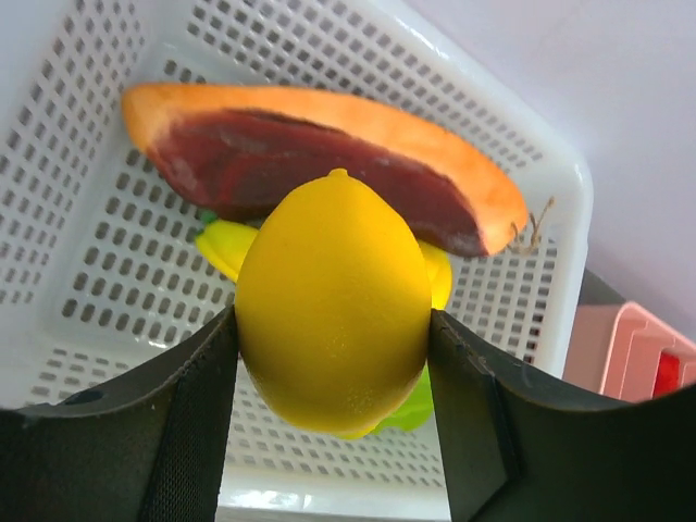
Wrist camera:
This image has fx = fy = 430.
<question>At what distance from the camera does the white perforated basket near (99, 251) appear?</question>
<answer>around 24.6 centimetres</answer>
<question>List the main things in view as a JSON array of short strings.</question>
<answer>["yellow toy lemon", "black gripper fingers", "white perforated basket", "orange and dark red toy", "yellow and green object", "pink container"]</answer>
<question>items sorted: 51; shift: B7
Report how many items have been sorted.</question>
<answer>51 items have been sorted.</answer>
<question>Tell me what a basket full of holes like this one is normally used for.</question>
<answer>It is normally used for holding and storing things while letting air or water pass through.</answer>
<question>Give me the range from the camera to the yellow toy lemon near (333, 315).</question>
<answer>around 12.0 centimetres</answer>
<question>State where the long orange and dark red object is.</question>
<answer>It is inside the white perforated basket.</answer>
